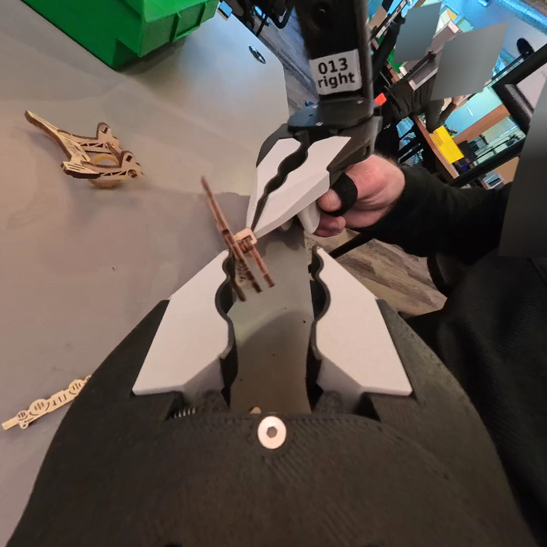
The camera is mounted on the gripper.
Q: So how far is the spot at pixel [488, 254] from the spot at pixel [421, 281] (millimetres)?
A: 2664 mm
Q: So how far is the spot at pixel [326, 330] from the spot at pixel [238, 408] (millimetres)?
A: 101 mm
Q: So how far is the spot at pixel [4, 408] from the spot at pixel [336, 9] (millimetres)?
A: 277 mm
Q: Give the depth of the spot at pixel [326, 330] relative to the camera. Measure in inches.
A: 3.1 in
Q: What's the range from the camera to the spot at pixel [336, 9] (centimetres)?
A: 15.1 cm
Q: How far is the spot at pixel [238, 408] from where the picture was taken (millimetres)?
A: 144 mm
